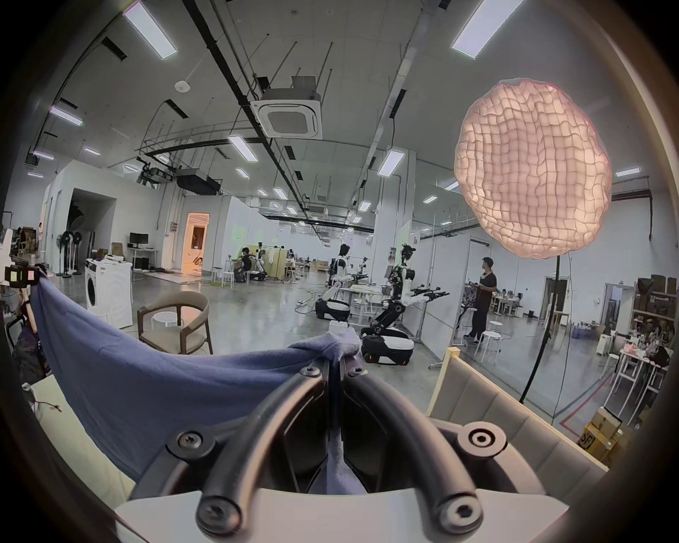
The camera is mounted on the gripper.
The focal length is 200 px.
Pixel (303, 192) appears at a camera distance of 7.69 m.
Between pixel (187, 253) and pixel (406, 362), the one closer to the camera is pixel (406, 362).
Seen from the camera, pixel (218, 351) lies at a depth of 2.02 m.
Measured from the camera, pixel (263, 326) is 3.20 m away.
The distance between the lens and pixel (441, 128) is 3.83 m.
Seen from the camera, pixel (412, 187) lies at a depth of 5.57 m.
